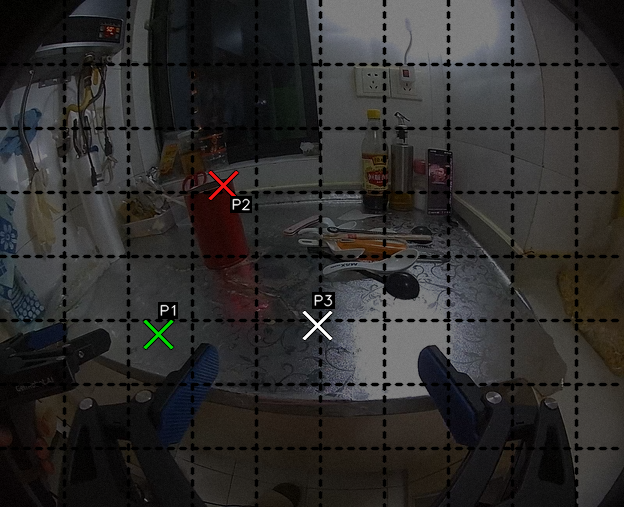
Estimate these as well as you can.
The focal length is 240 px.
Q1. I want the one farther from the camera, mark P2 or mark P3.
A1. That's mark P2.

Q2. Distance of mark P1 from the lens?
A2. It's roughly 27.4 cm from the lens.

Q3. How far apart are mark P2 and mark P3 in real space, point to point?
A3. I'd say 25.6 cm.

